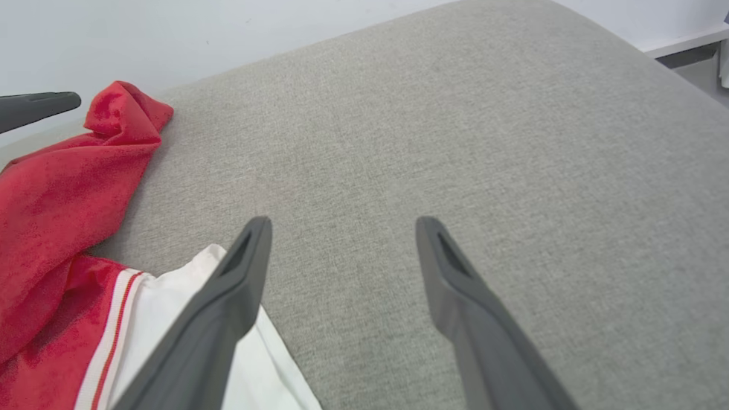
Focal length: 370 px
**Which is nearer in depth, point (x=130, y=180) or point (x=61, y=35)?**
point (x=130, y=180)

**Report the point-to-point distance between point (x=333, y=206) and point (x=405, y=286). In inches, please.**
2.6

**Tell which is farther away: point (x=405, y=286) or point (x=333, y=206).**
point (x=333, y=206)

